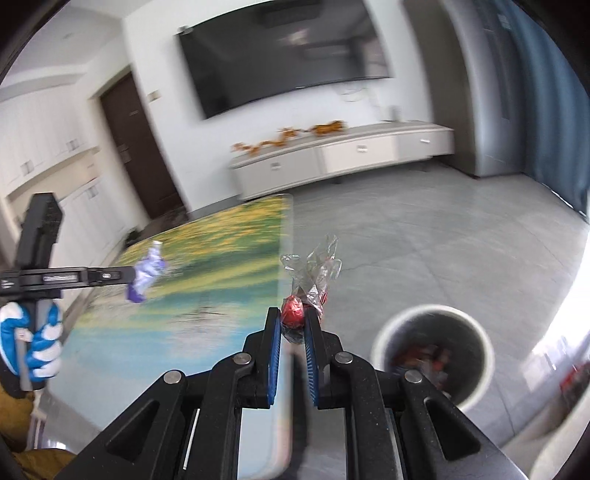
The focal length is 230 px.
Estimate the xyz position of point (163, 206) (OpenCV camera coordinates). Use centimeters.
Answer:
(-161.7, -64.8, 251.1)

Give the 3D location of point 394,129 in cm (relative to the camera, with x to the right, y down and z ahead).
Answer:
(77.9, -95.9, 138.1)

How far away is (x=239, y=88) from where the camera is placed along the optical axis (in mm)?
1326

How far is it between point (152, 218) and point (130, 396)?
299.0 centimetres

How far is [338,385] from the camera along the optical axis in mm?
69

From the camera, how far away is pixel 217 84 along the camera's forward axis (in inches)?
50.38

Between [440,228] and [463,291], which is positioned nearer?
[463,291]

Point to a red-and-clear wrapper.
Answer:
(310, 281)

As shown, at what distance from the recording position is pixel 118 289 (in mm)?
448

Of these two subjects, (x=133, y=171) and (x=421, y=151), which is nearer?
(x=421, y=151)

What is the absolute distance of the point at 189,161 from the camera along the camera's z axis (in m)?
1.691

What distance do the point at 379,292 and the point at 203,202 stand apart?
1.724m

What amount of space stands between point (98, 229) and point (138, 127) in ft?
4.159

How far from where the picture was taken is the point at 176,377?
0.212ft

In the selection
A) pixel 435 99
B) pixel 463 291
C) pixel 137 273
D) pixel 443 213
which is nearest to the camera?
pixel 137 273

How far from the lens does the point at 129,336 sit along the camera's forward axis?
0.303 m

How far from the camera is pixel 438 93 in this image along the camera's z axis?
1.244m

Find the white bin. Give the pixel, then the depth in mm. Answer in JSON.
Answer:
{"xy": [431, 355], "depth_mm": 440}

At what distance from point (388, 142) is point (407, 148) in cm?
17.8
